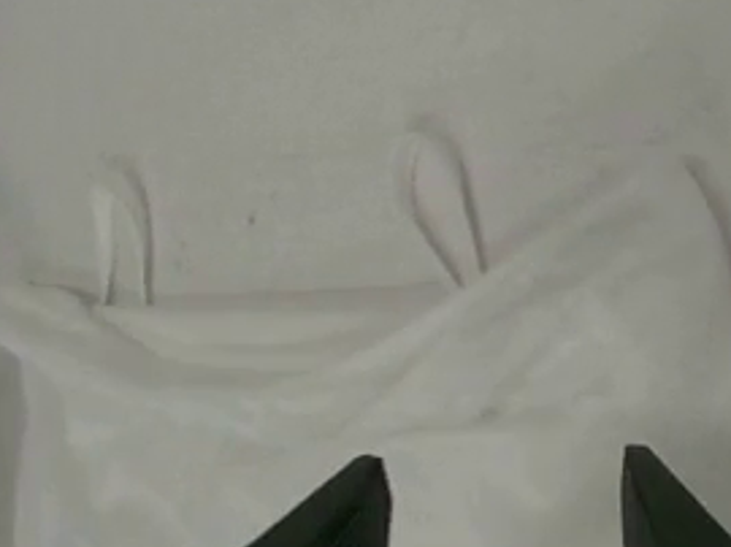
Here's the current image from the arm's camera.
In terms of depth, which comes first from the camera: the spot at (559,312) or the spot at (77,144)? spot at (559,312)
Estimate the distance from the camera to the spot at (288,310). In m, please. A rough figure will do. 0.32
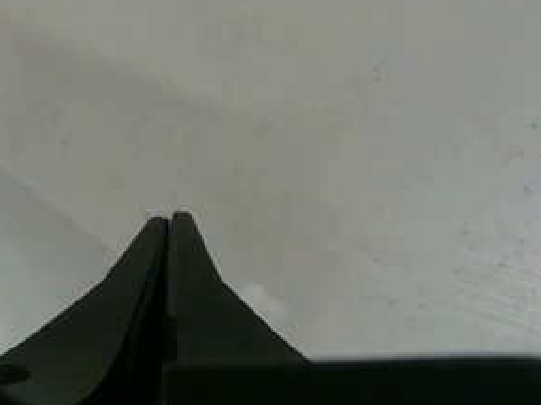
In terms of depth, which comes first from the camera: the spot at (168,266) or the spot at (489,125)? spot at (168,266)
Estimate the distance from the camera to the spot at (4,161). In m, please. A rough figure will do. 0.53
